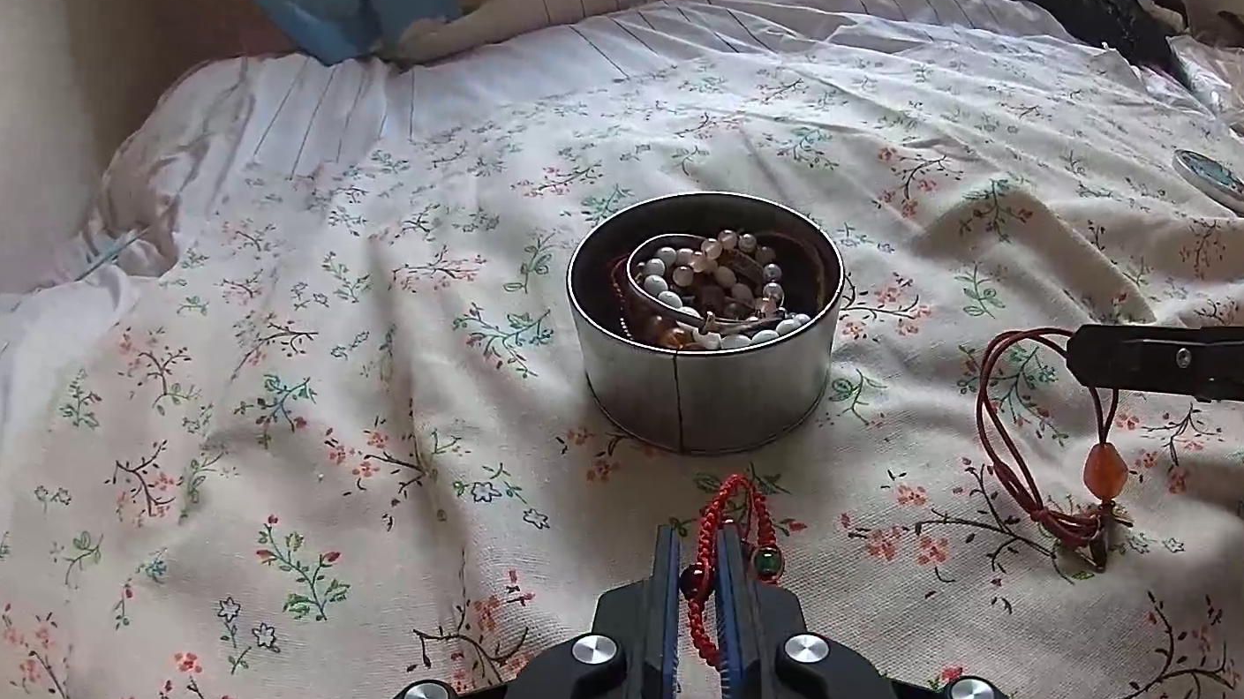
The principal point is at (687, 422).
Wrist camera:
Taking the camera as the origin, where is the round metal cup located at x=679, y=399? Express it as x, y, z in meters along x right, y down, z forward.
[-0.002, -0.002, 0.172]
